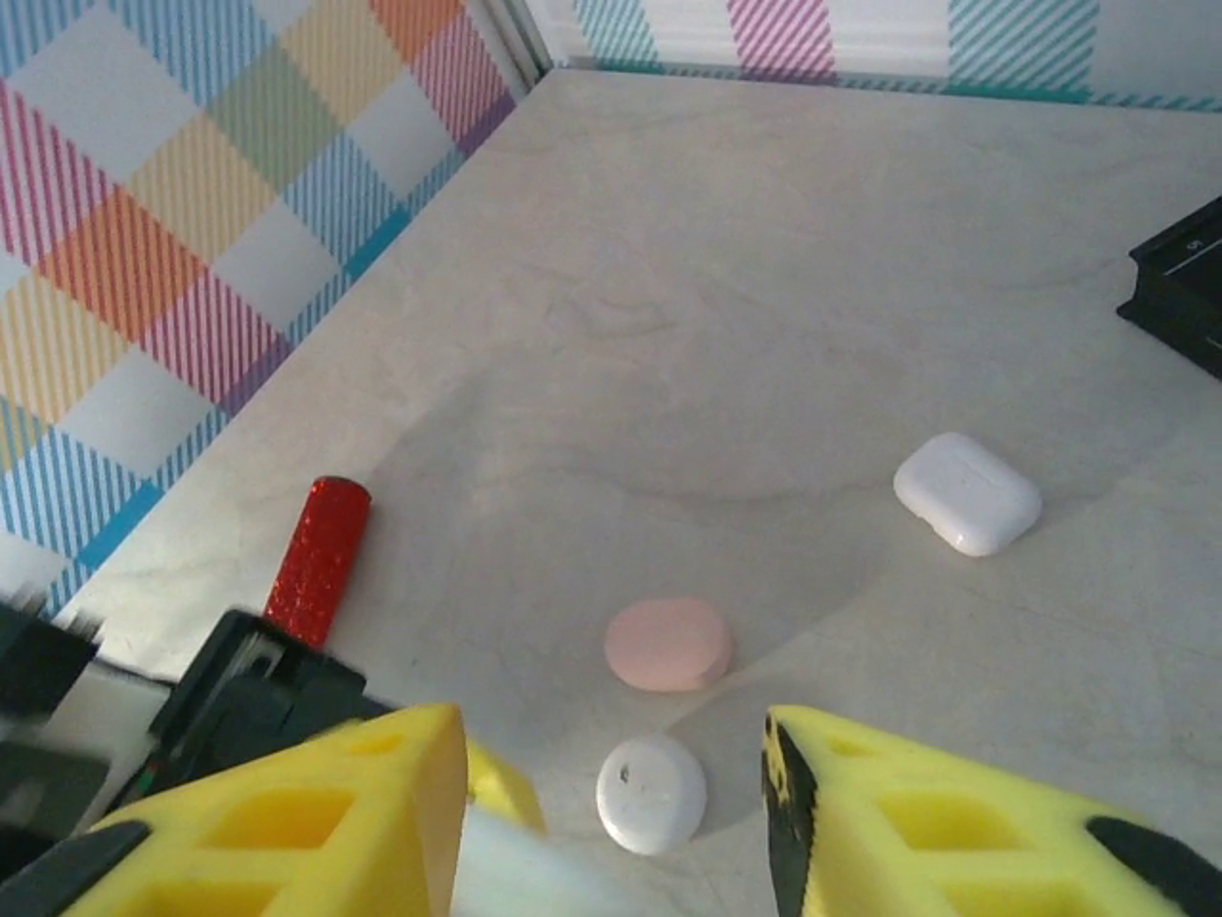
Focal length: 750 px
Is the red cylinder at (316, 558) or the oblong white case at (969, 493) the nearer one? oblong white case
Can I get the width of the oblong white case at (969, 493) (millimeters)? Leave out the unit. 60
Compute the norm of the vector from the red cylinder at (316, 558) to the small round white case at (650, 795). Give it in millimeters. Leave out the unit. 255
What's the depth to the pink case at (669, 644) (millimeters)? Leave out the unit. 351
